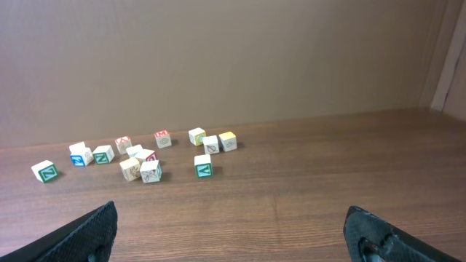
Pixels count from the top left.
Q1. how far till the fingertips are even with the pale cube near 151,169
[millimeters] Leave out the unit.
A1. 290

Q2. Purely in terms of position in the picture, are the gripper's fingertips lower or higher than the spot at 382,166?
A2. lower

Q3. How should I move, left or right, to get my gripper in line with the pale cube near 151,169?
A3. left

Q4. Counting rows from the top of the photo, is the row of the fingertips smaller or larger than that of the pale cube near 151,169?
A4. larger

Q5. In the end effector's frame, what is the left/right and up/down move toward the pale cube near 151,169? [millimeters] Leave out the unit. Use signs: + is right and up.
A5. -148, -174

